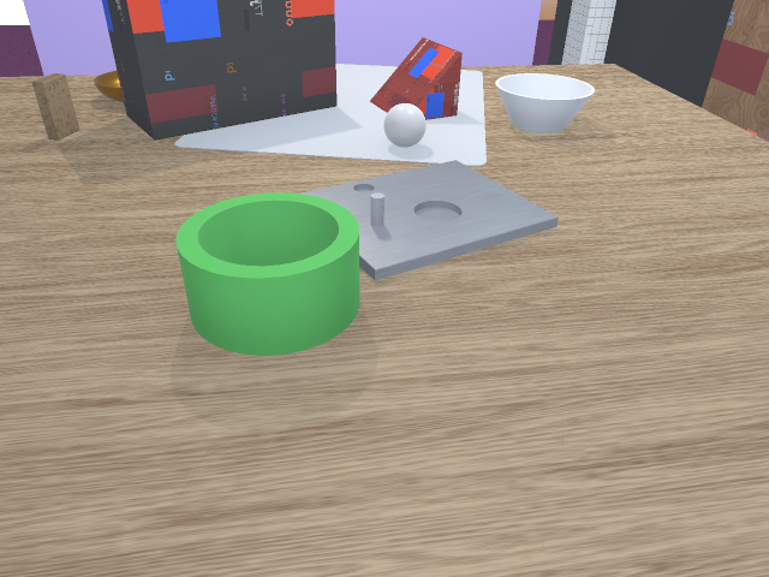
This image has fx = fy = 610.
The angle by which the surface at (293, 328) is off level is 90°.
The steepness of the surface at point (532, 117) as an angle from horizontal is 60°.
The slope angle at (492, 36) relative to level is 90°.
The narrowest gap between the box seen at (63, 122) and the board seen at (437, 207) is 27 centimetres.
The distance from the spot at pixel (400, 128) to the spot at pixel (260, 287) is 30 centimetres.
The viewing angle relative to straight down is 57°.
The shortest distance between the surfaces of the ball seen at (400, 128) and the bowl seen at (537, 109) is 9 centimetres.
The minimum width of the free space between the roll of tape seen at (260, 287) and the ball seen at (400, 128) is 21 centimetres.
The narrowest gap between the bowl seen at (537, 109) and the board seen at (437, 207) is 11 centimetres.
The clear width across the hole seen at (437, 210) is 4 centimetres.
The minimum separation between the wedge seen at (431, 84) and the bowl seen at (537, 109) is 4 centimetres.
